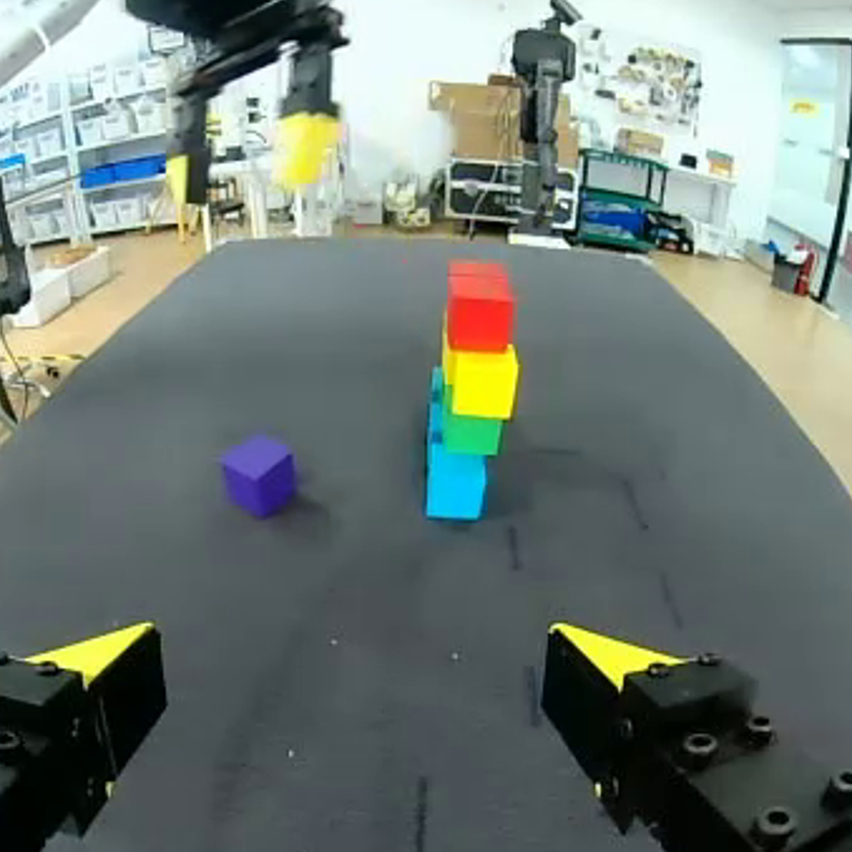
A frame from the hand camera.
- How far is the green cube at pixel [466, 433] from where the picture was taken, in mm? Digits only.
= 272
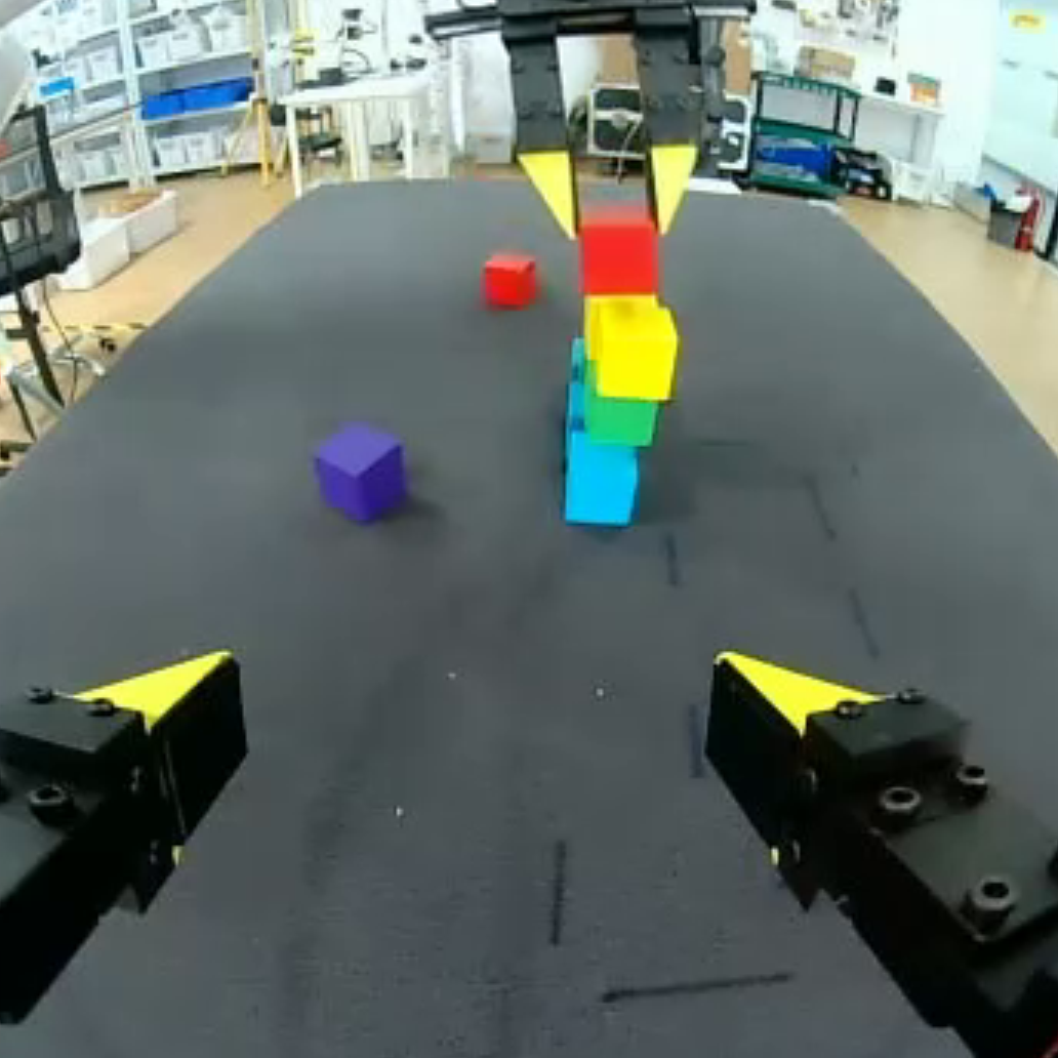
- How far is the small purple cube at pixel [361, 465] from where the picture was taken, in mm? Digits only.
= 282
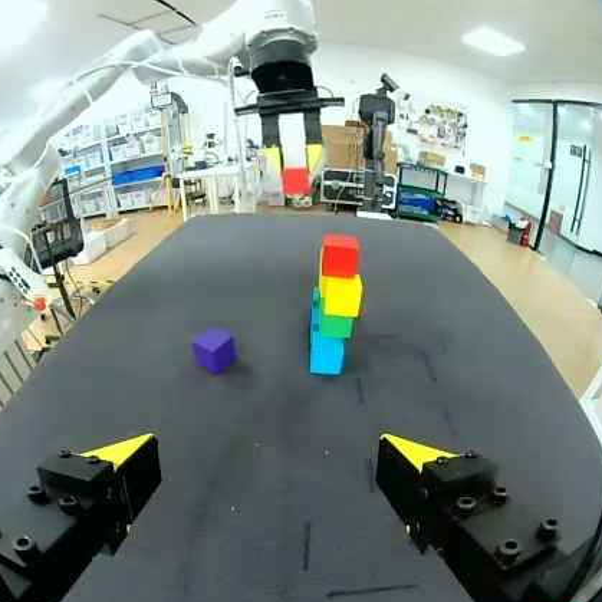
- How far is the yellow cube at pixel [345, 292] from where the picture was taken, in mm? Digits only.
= 256
